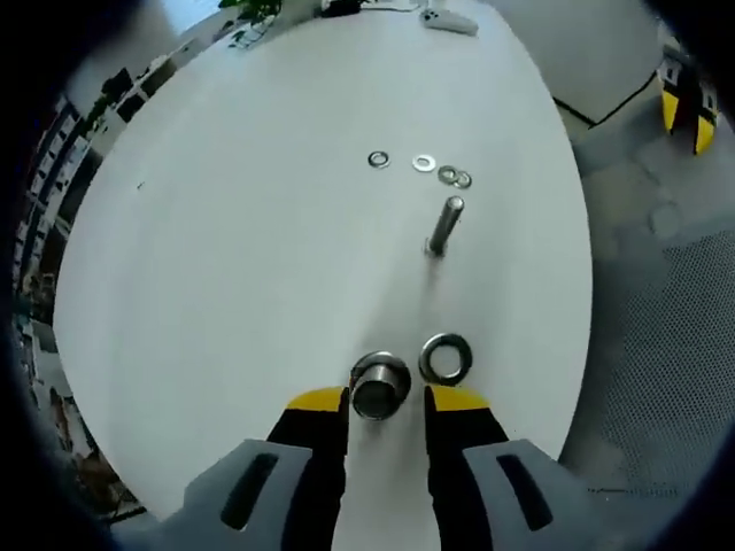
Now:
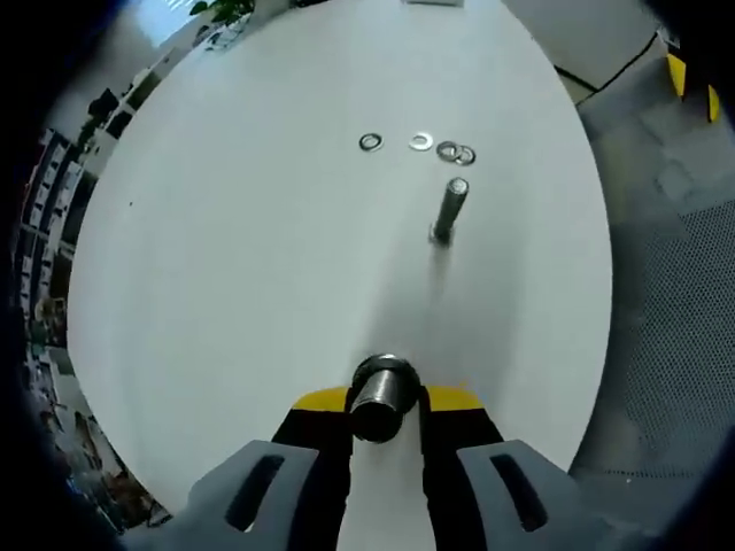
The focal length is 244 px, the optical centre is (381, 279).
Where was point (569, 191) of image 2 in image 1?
[557, 216]
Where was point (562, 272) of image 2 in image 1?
[547, 290]
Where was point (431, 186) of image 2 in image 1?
[429, 204]
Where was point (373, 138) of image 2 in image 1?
[381, 156]
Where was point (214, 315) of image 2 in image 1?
[210, 308]
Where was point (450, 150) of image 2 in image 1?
[450, 174]
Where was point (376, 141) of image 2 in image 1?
[383, 159]
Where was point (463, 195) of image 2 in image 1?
[459, 210]
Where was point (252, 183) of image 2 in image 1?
[260, 185]
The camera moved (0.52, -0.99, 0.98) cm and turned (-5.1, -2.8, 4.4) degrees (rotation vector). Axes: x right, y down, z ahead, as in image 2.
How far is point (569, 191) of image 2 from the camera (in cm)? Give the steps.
Same point in image 1: (557, 216)
Lens distortion: too large to triangulate
Estimated depth: about 15.2 cm
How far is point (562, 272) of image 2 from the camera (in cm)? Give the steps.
Same point in image 1: (547, 290)
Lens distortion: too large to triangulate
Estimated depth: about 14.3 cm
